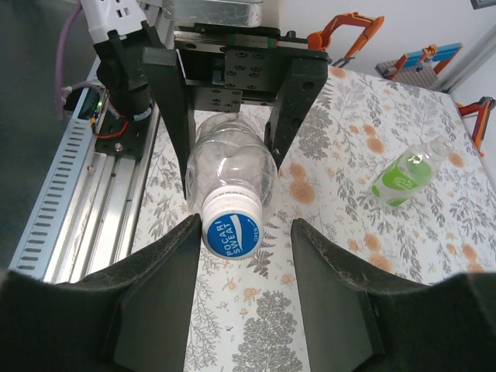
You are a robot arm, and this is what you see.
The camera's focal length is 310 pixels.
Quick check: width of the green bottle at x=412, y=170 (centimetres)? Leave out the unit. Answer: 6.0
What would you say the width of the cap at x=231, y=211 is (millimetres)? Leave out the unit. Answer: 27
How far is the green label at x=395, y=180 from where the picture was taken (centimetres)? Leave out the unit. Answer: 48.2
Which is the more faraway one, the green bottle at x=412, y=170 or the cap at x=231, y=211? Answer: green bottle
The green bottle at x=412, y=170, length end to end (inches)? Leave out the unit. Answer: 5.6
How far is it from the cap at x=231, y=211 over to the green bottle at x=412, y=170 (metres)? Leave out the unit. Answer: 0.415
